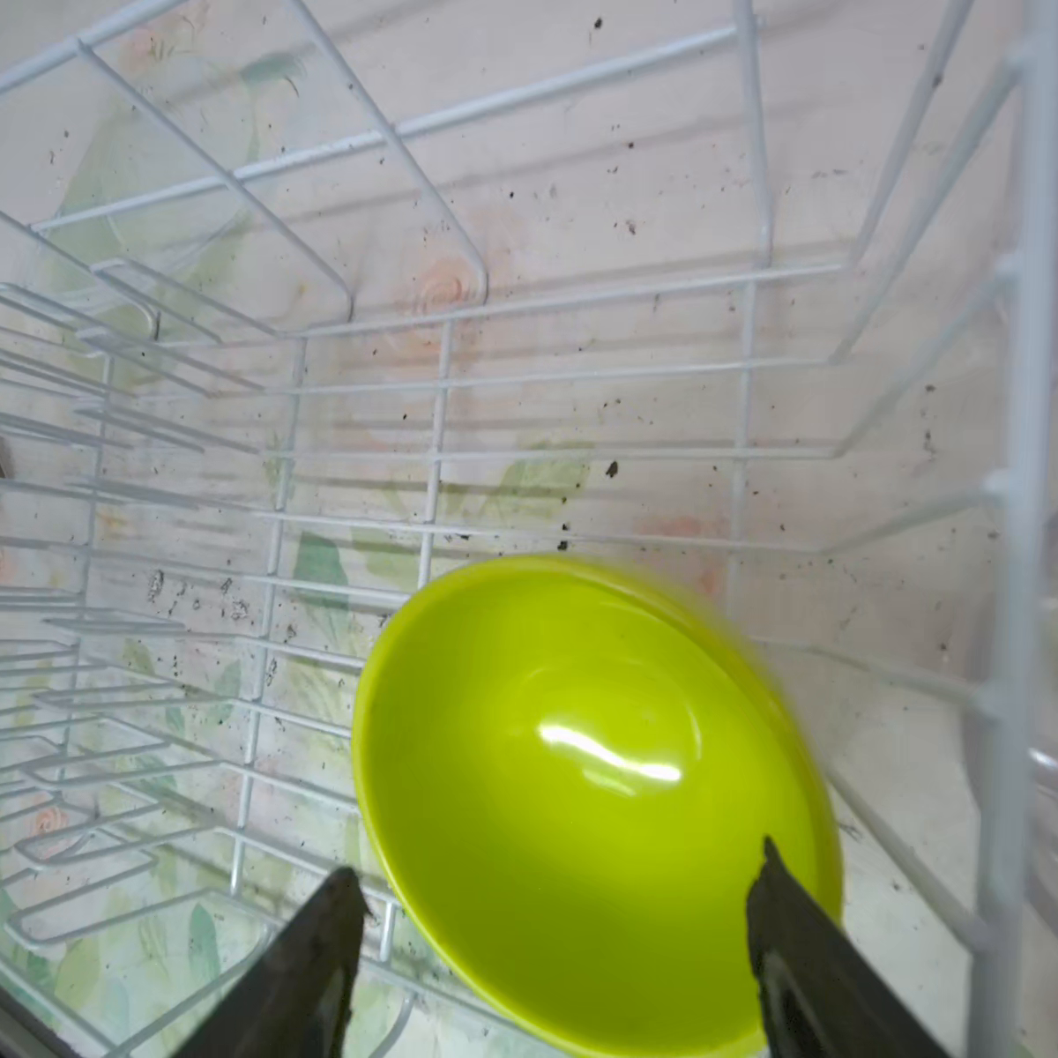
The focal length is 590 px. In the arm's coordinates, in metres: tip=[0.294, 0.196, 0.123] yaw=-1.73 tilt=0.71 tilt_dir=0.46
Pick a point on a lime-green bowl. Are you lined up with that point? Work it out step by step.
Lime-green bowl: pixel (585, 762)
Going straight down, the gripper lands at: (661, 791)
Error right in the picture ≈ -0.021 m
Error up in the picture ≈ 0.005 m
Picture right, in the arm's axes = (cos(yaw), sin(yaw)) = (cos(-1.73), sin(-1.73)) = (-0.159, -0.987)
Picture up, in the arm's axes = (-sin(yaw), cos(yaw)) = (0.987, -0.159)
Move = error right × picture right + error up × picture up = -0.021 × (-0.159, -0.987) + 0.005 × (0.987, -0.159) = (0.008, 0.020) m
Target = tip + move = (0.294, 0.196) + (0.008, 0.020) = (0.302, 0.216) m
Length of the move = √(0.008² + 0.020²) = 0.022 m
Lined up (within 0.02 m)? 0.022 ≥ 0.02, so no
